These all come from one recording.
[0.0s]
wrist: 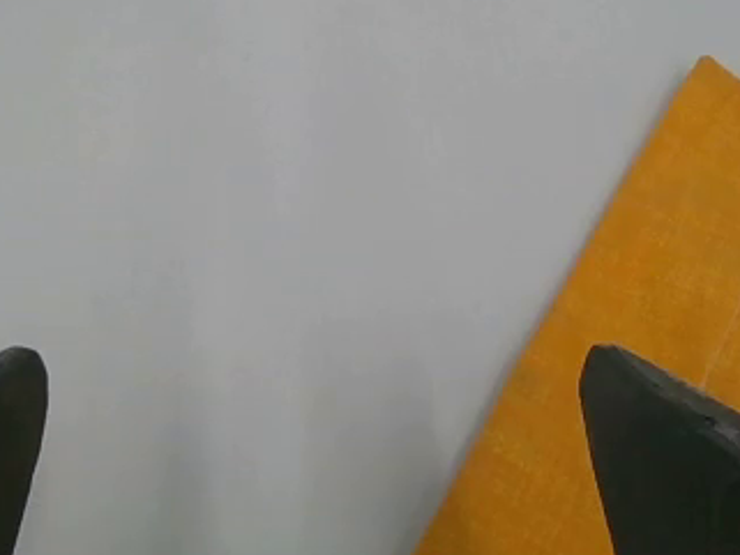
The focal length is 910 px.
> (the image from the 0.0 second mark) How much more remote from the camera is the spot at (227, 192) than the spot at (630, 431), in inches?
approx. 5in
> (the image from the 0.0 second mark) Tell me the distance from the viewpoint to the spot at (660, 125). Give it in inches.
approx. 11in
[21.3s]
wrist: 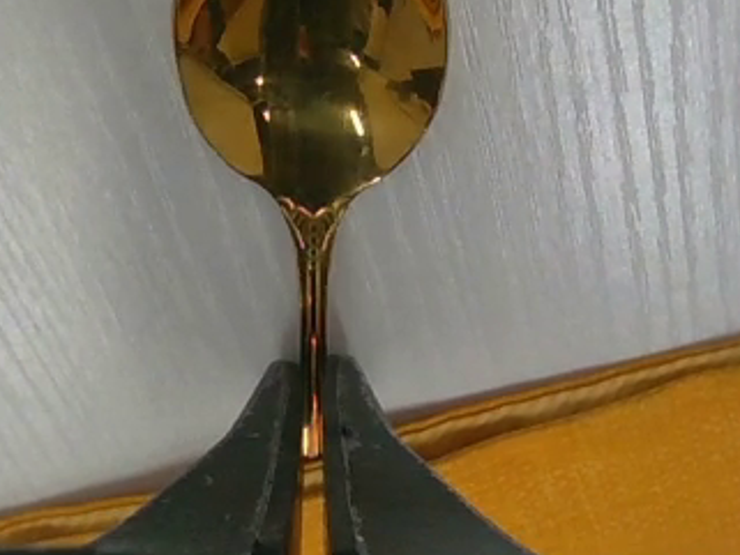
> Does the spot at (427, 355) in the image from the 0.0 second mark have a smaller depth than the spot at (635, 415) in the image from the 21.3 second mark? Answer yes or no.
no
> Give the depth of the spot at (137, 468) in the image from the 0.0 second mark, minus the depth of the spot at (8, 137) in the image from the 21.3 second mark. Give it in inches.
4in
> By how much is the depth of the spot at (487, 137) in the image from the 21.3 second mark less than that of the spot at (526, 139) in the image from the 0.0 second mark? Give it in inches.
6in
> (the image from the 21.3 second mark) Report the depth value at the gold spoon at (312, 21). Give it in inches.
approx. 4in
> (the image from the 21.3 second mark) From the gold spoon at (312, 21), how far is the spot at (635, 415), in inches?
approx. 3in
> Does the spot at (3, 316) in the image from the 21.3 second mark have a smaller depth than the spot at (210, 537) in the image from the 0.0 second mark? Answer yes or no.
yes
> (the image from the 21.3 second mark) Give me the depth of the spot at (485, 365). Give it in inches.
approx. 6in
